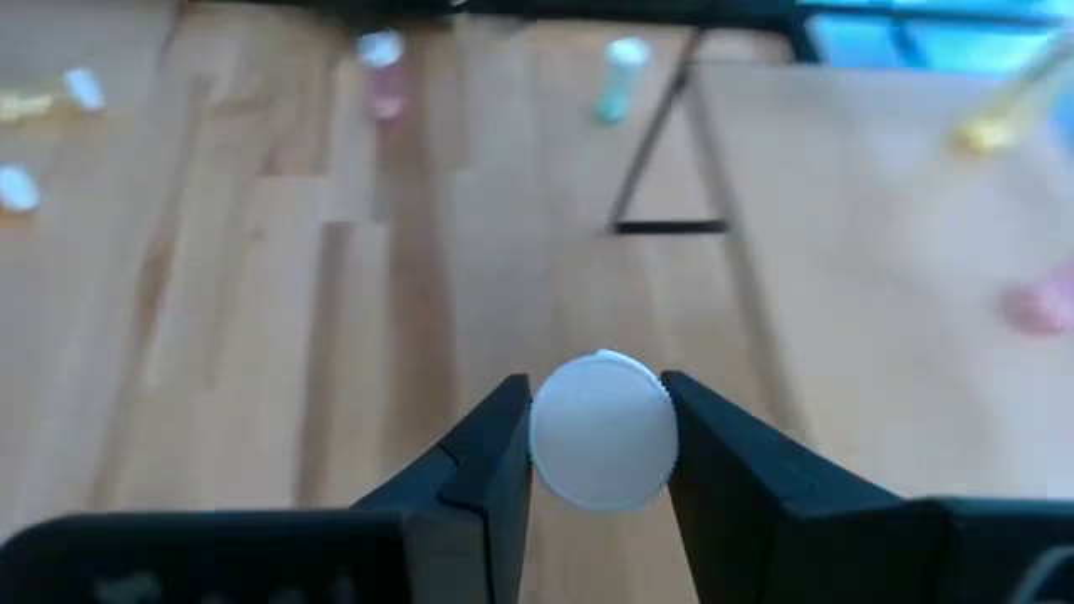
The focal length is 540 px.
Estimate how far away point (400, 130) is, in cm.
40.7
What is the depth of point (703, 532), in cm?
8.0
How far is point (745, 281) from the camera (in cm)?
21.5
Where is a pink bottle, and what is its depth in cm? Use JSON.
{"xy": [378, 44], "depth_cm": 36.5}
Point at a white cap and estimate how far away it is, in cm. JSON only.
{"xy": [601, 413], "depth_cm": 9.2}
